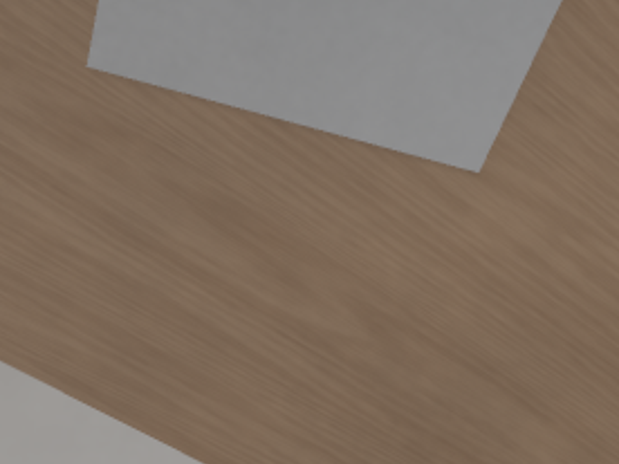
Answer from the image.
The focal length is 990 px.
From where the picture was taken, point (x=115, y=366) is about 288 mm away.
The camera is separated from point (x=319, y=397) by 295 mm.
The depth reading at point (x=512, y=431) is 303 mm.
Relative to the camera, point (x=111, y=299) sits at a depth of 272 mm.
